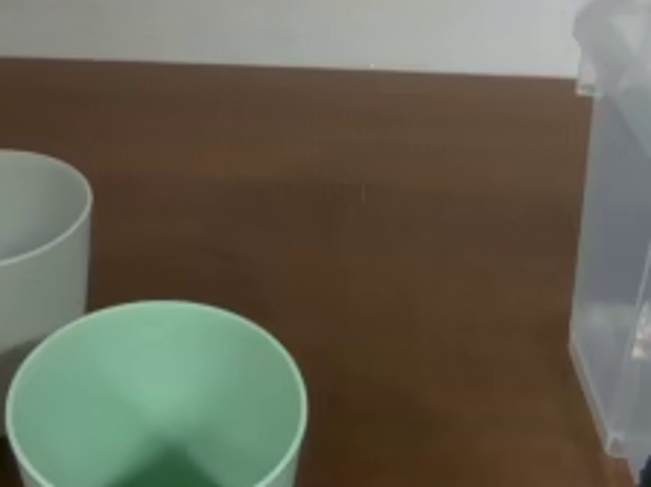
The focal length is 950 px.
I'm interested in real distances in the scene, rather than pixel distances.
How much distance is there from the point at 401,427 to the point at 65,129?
28.8 cm

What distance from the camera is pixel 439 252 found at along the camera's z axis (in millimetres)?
454

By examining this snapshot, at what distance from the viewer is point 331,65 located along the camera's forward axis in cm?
63.0

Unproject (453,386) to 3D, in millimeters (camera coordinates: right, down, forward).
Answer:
(47, 54, 376)

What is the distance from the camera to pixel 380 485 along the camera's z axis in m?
0.333

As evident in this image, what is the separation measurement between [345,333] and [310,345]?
0.056ft

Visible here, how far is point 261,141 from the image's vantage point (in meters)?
0.539

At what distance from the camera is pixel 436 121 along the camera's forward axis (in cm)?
57.2

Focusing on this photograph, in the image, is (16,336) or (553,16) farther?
(553,16)

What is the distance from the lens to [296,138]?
541 mm

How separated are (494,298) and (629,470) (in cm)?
10.0

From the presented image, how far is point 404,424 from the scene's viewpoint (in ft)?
1.173

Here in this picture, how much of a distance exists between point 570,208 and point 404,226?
0.283 ft

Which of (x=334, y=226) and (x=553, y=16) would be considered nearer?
(x=334, y=226)

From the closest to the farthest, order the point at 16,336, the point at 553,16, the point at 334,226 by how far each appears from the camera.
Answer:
the point at 16,336 < the point at 334,226 < the point at 553,16

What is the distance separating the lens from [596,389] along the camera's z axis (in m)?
0.367

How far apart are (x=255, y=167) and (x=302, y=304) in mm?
124

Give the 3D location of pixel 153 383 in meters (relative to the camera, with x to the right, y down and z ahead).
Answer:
(-0.052, 0.042, 0.282)

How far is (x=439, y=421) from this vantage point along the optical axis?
361 mm

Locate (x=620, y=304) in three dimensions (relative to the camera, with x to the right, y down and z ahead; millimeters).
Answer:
(98, 20, 341)

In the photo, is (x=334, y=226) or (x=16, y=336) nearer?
(x=16, y=336)

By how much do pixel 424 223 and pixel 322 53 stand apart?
198 mm

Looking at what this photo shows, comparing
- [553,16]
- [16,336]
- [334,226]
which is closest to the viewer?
[16,336]
